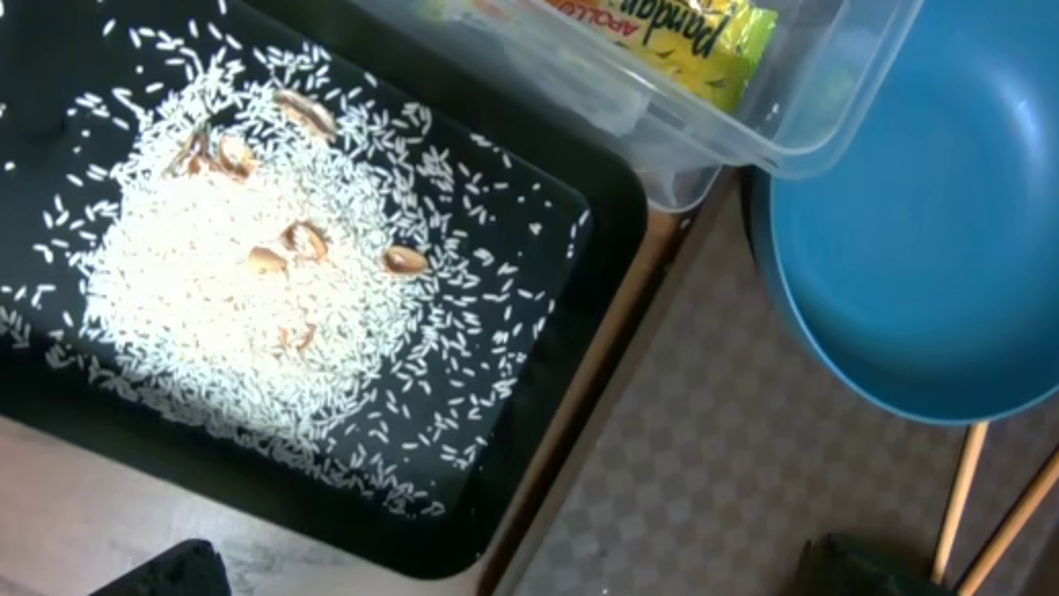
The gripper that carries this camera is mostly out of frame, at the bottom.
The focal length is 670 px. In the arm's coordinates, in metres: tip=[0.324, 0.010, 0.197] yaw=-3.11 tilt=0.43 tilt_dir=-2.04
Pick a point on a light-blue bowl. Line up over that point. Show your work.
Light-blue bowl: pixel (957, 252)
Going straight down, the gripper lands at: (405, 376)
Error right in the image ≈ 0.282 m
Error up in the image ≈ 0.060 m
Image right, in the arm's axes = (cos(yaw), sin(yaw)) = (cos(-3.11), sin(-3.11)) = (-1.000, -0.032)
Image up, in the arm's axes = (-sin(yaw), cos(yaw)) = (0.032, -1.000)
Move = error right · image right + error up · image up = 0.282 · (-1.000, -0.032) + 0.060 · (0.032, -1.000) = (-0.280, -0.069) m
New position = tip + move = (0.324, 0.010) + (-0.280, -0.069) = (0.044, -0.059) m
Length of the move = √((-0.280)² + (-0.069)²) = 0.288 m
Lined up before the move (within 0.02 m)? 0.288 ≥ 0.02, so no
